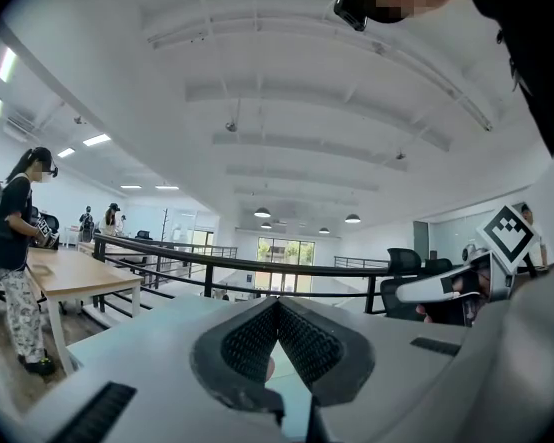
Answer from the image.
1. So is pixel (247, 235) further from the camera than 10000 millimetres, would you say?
Nope
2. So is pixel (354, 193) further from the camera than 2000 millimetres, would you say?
Yep
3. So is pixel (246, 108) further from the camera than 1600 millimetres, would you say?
Yep
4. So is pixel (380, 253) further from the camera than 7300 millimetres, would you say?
Nope
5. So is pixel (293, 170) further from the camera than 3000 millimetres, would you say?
Yep
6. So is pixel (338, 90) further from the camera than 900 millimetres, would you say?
Yep
